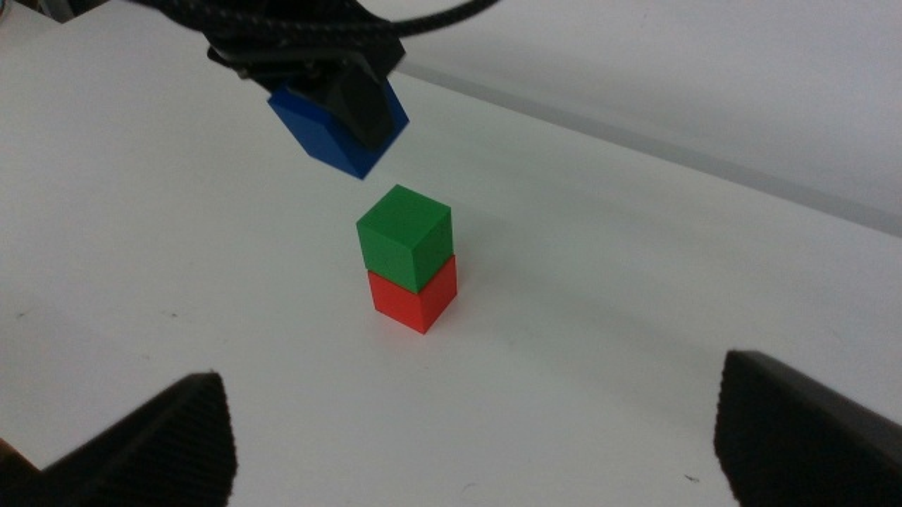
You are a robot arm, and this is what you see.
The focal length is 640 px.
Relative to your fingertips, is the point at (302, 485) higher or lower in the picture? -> lower
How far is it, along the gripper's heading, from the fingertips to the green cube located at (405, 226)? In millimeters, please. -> 325 millimeters
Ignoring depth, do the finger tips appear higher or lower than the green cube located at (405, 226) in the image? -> lower
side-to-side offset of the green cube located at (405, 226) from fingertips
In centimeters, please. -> left 3.8 centimeters
